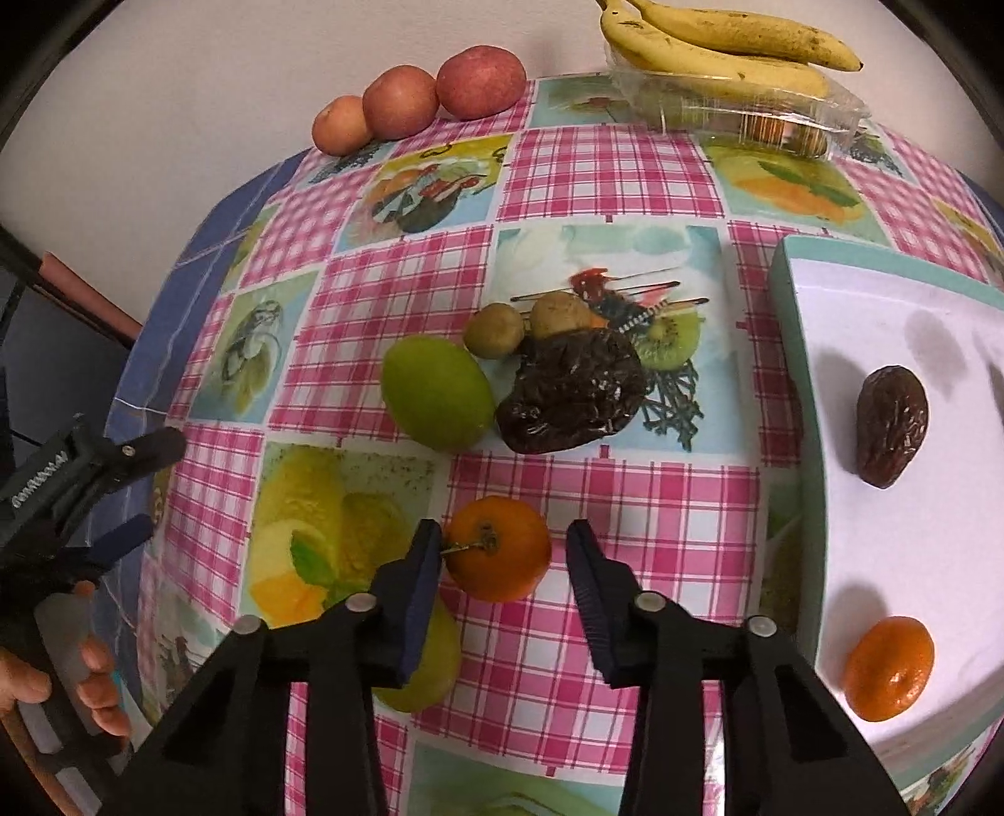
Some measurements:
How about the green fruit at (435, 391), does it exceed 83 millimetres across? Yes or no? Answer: No
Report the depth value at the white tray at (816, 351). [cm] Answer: 12.0
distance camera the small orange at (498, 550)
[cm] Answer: 11.3
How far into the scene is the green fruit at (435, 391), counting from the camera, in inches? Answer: 5.3
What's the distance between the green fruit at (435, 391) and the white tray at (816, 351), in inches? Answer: 6.2
